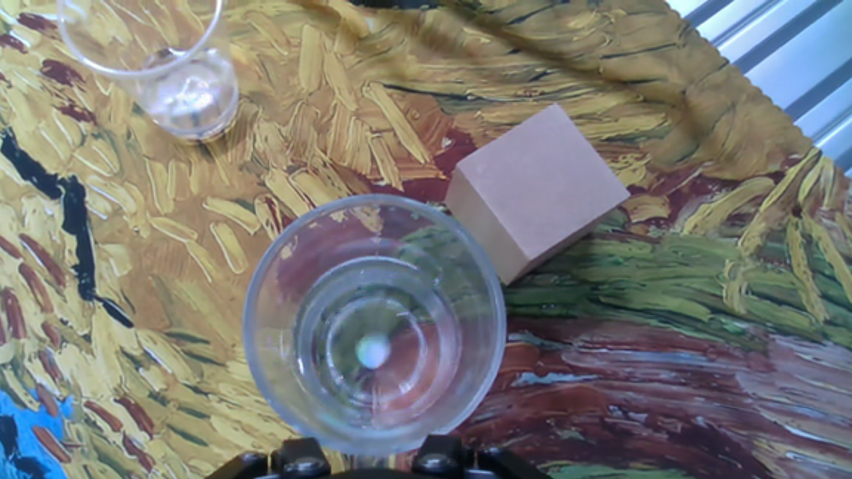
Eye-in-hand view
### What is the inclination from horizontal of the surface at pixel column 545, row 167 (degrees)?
1

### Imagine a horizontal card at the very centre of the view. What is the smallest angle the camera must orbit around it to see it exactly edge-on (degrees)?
74

